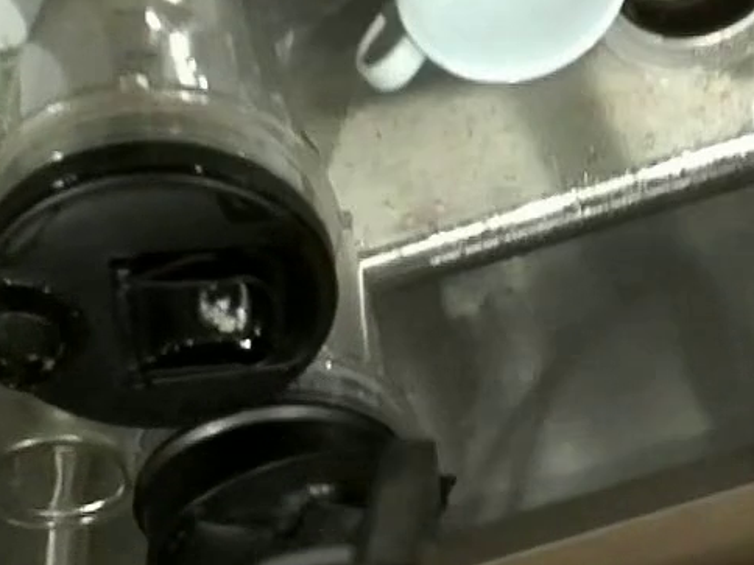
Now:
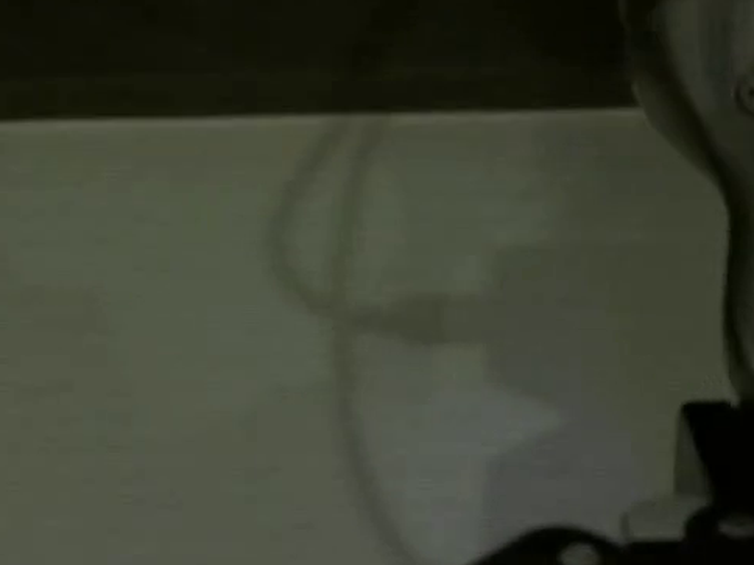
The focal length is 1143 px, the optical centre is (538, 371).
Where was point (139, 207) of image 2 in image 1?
out of view
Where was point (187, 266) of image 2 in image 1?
out of view
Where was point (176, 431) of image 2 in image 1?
out of view
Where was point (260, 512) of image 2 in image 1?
out of view
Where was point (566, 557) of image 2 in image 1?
on the gripper
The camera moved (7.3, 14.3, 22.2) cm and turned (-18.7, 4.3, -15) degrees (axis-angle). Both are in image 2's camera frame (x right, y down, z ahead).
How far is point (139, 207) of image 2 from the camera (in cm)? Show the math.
In image 1: out of view, so can't triangulate
Depth ≈ 34.4 cm
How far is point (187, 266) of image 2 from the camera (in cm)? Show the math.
In image 1: out of view, so can't triangulate
Depth ≈ 34.0 cm
